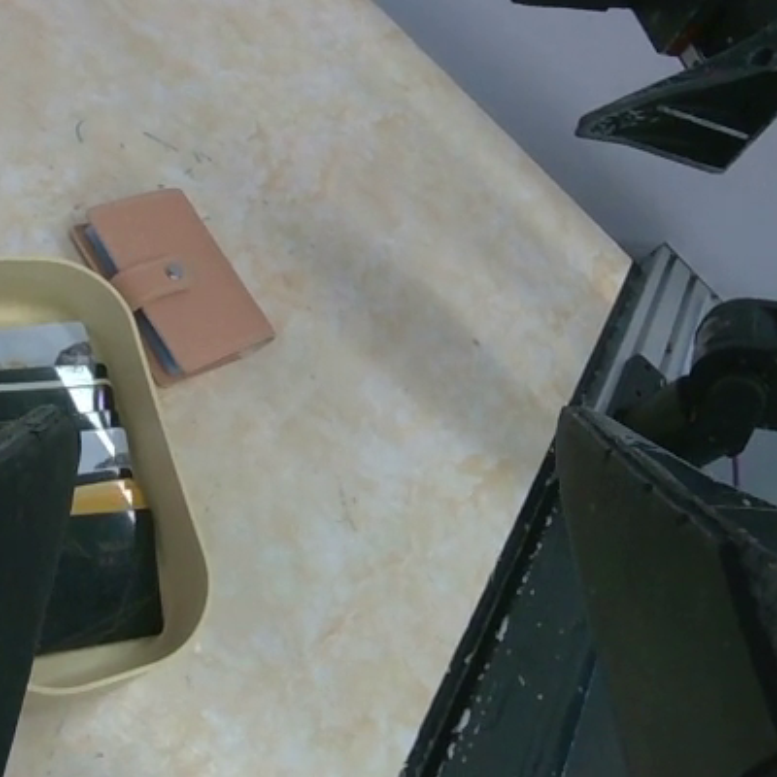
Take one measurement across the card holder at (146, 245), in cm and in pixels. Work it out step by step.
Actual size: about 10.7 cm
Opposite edges: (123, 200), (220, 364)
Size in pixels = sqrt((220 - 123)^2 + (364 - 200)^2) = 191 px
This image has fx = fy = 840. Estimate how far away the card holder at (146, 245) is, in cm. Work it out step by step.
Depth = focal length * actual size / size in pixels = 840 * 10.7 / 191 = 47.1 cm
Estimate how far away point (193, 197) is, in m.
0.530
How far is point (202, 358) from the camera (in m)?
0.433
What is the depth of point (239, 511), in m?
0.424
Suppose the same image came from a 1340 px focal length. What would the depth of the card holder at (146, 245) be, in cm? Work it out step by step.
Depth = focal length * actual size / size in pixels = 1340 * 10.7 / 191 = 75.1 cm
